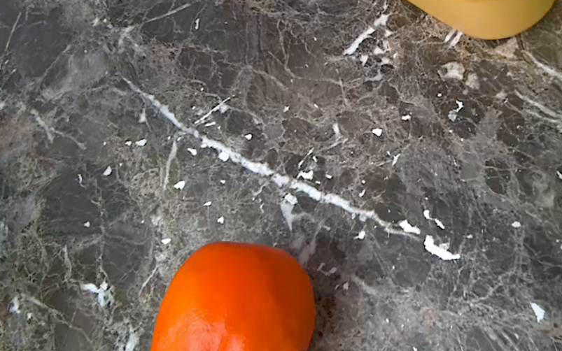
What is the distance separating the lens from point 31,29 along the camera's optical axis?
0.52 meters

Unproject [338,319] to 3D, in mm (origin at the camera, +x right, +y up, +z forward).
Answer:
(35, -73, 272)

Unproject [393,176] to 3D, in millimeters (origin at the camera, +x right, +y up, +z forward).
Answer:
(67, -1, 276)

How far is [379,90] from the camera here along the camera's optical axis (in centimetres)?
29.7

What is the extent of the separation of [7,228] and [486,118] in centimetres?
37.0

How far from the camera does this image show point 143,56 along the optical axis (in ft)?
1.40

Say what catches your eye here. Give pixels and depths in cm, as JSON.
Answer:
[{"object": "yellow tub", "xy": [487, 16], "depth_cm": 22.6}]

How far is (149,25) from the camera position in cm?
43.4

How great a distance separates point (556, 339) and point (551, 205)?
6.0 cm

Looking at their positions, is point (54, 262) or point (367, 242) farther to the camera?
point (54, 262)

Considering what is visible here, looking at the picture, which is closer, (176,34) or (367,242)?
(367,242)

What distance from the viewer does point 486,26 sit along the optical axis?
0.780 ft

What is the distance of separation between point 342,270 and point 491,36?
0.505ft

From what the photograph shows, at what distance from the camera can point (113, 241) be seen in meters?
0.38

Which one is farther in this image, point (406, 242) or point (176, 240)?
point (176, 240)

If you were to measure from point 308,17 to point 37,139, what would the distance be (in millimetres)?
246

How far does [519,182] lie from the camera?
0.763ft

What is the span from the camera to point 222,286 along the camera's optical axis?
23.6 centimetres
